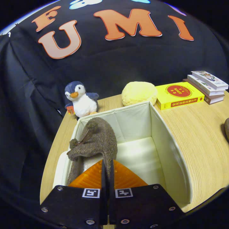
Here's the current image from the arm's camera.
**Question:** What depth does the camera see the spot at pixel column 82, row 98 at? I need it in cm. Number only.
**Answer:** 47.4

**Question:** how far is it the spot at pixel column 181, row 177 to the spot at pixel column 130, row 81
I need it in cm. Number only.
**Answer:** 66.2

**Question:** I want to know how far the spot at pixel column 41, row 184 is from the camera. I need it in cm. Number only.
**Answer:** 26.4

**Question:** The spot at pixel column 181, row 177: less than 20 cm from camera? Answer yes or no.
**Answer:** yes

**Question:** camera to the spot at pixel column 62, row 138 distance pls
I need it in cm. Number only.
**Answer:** 46.8

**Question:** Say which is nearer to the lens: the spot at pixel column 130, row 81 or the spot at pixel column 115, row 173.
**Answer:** spot at pixel column 115, row 173

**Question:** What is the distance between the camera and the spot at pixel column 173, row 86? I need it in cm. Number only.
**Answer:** 49.5

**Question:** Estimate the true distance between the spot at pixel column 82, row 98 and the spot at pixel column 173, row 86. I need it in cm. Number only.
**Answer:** 49.2

